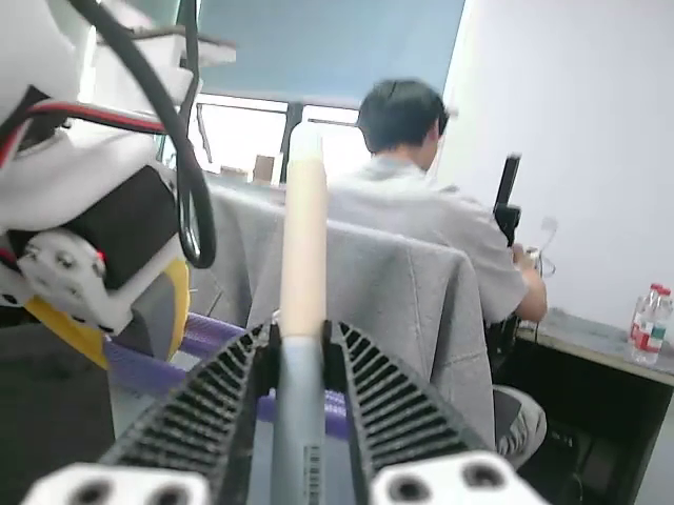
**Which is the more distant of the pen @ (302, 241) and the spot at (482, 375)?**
the spot at (482, 375)

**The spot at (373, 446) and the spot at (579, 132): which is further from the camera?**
the spot at (579, 132)

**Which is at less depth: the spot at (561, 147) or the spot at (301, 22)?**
the spot at (561, 147)

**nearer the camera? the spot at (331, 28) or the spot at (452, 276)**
the spot at (452, 276)

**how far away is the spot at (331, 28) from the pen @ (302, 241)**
94.0 in

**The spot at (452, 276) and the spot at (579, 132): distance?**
54.7 in

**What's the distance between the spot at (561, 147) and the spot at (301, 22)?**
56.2 in

